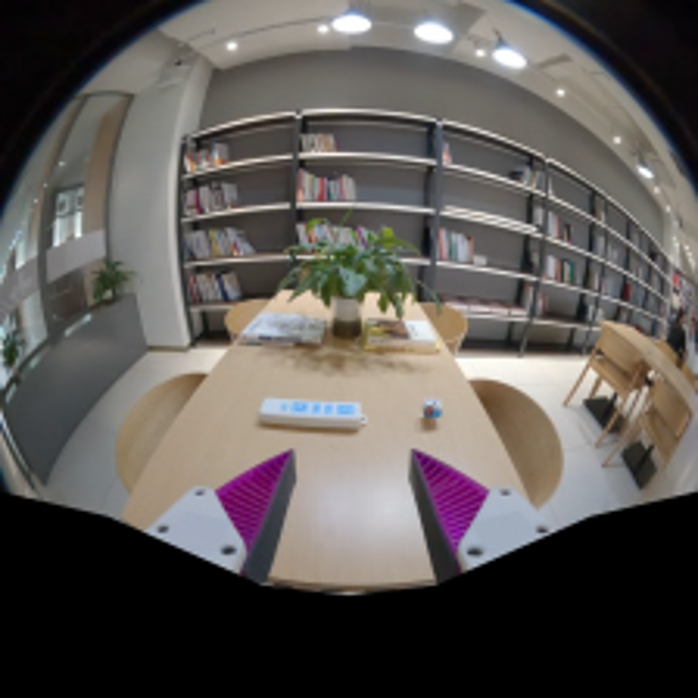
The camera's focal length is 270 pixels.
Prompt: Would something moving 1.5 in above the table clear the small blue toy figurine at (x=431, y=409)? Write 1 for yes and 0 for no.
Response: 0

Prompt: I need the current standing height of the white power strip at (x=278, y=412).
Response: 1.3 in

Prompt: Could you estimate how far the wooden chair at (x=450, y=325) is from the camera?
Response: 47.2 in

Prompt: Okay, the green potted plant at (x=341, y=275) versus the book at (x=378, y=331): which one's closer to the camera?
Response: The green potted plant

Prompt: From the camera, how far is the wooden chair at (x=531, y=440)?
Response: 21.2 in

